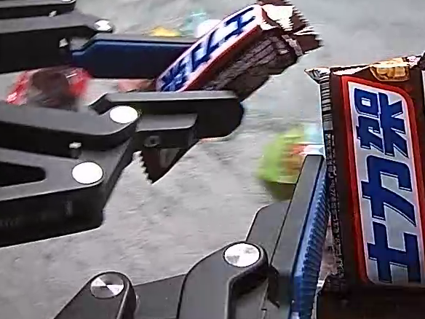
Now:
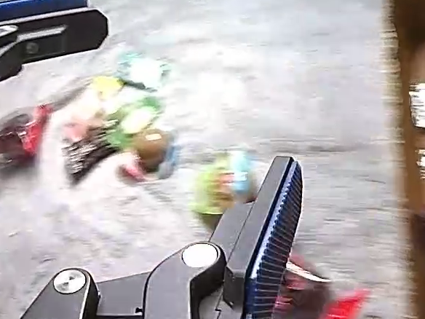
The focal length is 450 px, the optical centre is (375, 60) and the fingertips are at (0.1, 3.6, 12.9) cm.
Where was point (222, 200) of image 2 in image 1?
[293, 169]
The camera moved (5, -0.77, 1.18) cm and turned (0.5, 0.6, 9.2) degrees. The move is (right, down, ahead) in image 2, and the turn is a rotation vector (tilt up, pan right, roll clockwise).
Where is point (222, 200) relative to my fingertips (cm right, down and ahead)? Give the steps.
Same point in image 1: (293, 169)
Lens distortion: too large to triangulate
Depth by eye ≈ 23.8 cm
Right of the camera ≈ -8.8 cm
Down from the camera ≈ 8.0 cm
From the fingertips = (right, down, depth) - fingertips = (-8.8, 8.0, 23.8) - (0.1, 3.6, 12.9) = (-8.9, 4.4, 10.9) cm
Is that point where the fingertips would close? no
